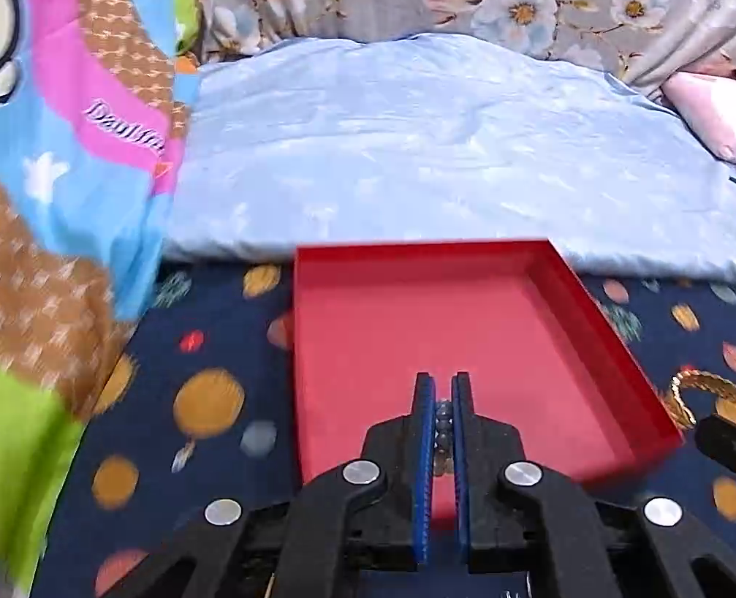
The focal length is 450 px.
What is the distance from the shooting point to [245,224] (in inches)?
16.60

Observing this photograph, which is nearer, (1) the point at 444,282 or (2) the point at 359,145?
(1) the point at 444,282

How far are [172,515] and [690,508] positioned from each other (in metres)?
0.356

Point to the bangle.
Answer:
(724, 391)

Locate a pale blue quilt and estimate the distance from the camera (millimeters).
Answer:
(443, 159), 557 millimeters

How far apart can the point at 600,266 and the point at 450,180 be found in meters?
0.203

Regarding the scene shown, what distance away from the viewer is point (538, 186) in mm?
529

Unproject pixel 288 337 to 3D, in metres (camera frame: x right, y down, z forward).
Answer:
(-0.066, 0.032, 0.367)

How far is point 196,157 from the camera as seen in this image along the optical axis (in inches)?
20.12

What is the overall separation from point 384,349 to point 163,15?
611 mm

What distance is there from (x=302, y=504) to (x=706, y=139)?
116.1 cm

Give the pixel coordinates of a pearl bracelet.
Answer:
(443, 430)

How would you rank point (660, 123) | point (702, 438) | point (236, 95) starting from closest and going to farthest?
point (702, 438) < point (236, 95) < point (660, 123)

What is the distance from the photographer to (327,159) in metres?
0.529

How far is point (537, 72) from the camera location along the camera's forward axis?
941 millimetres

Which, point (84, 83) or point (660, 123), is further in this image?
point (660, 123)

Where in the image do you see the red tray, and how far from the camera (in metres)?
[370,335], 0.371 metres

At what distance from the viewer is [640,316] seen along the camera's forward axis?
1.316ft

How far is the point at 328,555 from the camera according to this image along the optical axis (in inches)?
2.29

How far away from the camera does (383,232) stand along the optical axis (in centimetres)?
42.9

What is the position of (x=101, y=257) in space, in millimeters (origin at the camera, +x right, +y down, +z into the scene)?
(-231, -30, 337)
